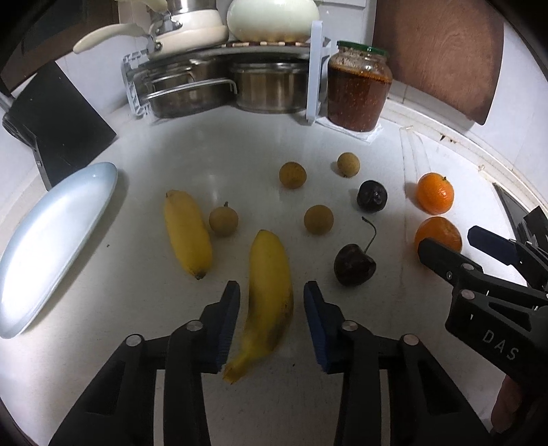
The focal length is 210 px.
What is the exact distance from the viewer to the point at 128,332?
113 mm

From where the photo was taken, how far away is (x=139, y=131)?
323mm

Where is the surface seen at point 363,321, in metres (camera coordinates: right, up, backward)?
(0.062, -0.060, -0.124)

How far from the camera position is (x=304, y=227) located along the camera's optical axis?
17.2cm

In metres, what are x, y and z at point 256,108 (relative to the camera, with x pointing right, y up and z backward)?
(-0.026, 0.218, -0.323)

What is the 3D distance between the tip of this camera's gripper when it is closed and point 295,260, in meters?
0.032

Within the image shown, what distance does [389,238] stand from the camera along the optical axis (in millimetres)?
166

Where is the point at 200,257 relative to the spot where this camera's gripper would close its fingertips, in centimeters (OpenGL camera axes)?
(-4.6, 1.9, -0.2)

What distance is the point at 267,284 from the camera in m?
0.115

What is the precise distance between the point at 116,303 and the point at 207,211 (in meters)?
0.114

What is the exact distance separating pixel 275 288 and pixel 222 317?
39mm

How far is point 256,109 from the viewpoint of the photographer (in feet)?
1.073

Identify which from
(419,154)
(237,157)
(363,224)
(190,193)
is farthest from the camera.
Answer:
(419,154)

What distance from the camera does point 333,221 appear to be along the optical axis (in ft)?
0.539

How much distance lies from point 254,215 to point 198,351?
0.130 meters

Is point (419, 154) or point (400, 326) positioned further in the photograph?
point (419, 154)

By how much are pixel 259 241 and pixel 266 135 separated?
19.8 cm

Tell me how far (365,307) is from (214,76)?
1.369ft

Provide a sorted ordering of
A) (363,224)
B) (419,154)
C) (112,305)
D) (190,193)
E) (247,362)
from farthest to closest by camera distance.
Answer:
(419,154)
(190,193)
(363,224)
(112,305)
(247,362)

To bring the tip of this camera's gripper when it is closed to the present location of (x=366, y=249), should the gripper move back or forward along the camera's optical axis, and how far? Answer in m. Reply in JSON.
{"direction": "forward", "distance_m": 0.028}

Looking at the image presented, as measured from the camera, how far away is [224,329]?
0.262 ft

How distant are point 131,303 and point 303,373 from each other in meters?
0.131

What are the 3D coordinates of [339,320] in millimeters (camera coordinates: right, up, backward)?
(29, -37, -80)

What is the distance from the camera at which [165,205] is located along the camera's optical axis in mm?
163

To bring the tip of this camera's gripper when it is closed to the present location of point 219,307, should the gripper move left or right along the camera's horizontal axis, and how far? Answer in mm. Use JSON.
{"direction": "left", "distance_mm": 23}

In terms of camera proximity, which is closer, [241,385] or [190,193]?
[241,385]

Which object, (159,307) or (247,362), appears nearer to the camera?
(247,362)
